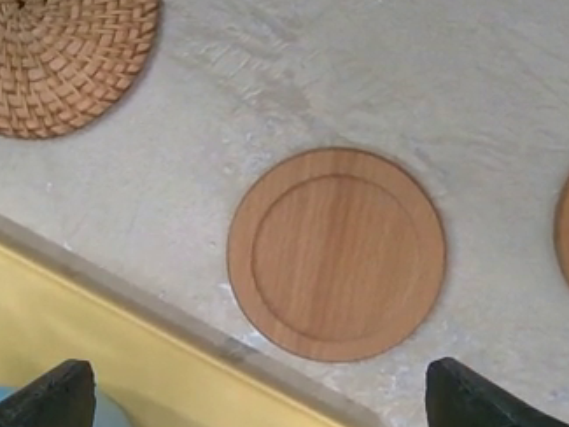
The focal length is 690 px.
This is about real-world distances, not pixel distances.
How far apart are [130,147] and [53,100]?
0.04 metres

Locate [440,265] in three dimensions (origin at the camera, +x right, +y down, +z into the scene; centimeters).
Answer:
(6.3, 2.1, 28.2)

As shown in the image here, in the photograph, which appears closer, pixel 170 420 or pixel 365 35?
pixel 365 35

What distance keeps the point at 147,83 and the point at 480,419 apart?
8.48 inches

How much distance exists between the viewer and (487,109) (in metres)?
0.28

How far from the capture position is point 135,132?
290 mm

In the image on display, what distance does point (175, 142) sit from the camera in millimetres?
290

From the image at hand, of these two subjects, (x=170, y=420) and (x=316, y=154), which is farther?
(x=170, y=420)

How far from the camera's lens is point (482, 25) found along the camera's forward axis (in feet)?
0.91

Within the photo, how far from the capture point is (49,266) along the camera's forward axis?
0.985ft

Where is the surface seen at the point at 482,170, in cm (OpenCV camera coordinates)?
(7.9, -1.7, 28.3)

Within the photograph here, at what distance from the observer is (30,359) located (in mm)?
304

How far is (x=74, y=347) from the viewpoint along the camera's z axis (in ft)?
0.99

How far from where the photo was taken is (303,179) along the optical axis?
0.28 m

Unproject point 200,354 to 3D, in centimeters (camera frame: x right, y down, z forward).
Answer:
(-3.6, 6.0, 28.8)

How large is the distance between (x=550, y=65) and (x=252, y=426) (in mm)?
193

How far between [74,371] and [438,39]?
0.20 meters

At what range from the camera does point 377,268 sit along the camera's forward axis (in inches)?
11.20

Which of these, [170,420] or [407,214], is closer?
[407,214]

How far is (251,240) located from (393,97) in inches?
3.17

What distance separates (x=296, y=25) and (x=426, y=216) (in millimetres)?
91
